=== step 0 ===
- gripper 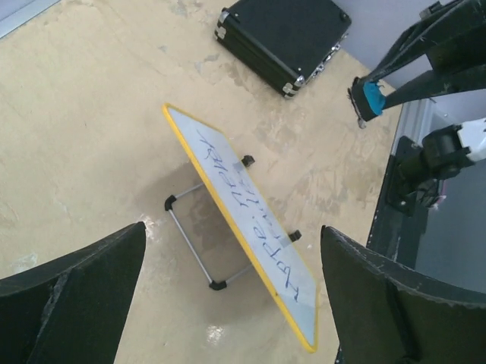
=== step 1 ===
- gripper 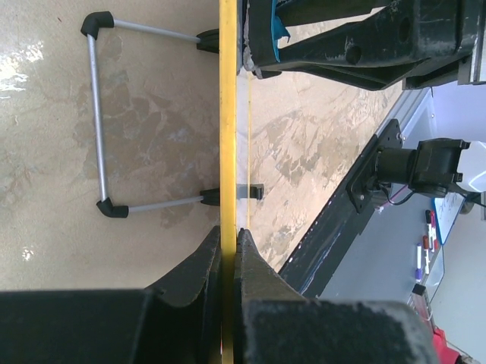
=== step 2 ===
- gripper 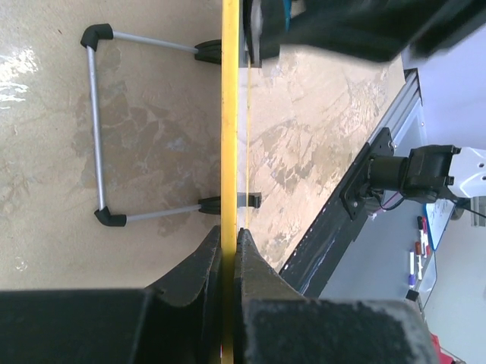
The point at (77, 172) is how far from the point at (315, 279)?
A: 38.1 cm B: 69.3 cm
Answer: A
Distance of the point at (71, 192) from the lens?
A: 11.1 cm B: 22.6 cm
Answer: B
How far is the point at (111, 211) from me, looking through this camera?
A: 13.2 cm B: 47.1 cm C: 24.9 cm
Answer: C
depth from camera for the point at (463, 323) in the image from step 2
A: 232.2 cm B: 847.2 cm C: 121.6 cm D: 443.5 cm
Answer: C
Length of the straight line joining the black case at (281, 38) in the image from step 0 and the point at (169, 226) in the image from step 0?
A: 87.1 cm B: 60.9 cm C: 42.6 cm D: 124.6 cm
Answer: C
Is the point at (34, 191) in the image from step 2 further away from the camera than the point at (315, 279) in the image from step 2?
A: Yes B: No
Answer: B
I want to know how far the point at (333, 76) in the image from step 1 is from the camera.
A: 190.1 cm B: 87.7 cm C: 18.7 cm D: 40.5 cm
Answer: C
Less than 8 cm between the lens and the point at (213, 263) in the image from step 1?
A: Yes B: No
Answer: B
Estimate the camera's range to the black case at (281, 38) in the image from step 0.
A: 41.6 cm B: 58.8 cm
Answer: B
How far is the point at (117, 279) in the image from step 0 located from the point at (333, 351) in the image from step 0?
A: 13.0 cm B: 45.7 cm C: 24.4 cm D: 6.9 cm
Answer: B
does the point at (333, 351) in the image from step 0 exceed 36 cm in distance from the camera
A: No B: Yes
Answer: B
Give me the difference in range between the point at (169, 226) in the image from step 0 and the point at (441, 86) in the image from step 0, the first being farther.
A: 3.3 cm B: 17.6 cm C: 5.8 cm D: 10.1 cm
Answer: B
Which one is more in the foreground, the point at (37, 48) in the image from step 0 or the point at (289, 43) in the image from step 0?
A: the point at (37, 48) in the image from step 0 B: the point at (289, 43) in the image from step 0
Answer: A
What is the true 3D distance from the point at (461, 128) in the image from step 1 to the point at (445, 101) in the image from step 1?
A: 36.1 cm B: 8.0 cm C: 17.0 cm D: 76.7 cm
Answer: B
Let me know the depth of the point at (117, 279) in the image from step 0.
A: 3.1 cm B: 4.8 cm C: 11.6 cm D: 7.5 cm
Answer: C
